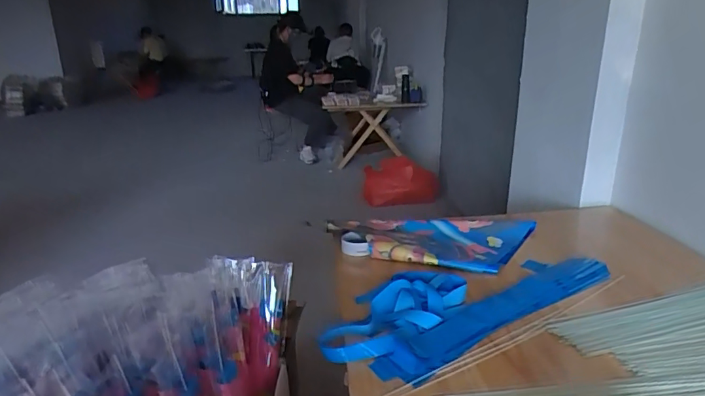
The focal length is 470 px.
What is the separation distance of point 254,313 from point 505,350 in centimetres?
45.2

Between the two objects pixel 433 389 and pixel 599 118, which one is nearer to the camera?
pixel 433 389

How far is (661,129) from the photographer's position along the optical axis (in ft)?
5.141

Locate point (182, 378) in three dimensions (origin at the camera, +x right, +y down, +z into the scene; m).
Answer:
(-0.209, 0.222, 0.579)

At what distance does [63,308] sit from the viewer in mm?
711

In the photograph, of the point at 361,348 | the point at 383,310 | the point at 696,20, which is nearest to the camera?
the point at 361,348

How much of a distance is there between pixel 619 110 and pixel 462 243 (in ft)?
2.426

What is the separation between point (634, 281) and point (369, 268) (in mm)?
536

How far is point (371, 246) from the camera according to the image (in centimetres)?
105.0

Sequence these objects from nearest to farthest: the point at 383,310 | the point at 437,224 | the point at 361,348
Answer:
1. the point at 361,348
2. the point at 383,310
3. the point at 437,224

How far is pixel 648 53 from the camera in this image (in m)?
1.369

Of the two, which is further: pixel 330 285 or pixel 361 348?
pixel 330 285

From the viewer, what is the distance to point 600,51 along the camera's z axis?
125.7cm

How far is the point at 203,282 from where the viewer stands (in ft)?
2.646

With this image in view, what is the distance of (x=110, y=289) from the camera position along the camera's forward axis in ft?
2.559

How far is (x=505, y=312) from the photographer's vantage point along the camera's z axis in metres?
0.815

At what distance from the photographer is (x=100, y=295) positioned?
0.759 metres

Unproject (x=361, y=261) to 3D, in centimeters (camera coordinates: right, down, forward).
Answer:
(2.0, 14.4, 107.4)

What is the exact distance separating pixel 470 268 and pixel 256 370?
1.537 feet

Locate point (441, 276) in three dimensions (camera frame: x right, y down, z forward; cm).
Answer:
(17.7, 15.5, 93.5)

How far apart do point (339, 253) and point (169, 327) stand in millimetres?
543

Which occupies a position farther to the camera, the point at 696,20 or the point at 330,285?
the point at 330,285

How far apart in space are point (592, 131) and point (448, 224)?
0.693 meters
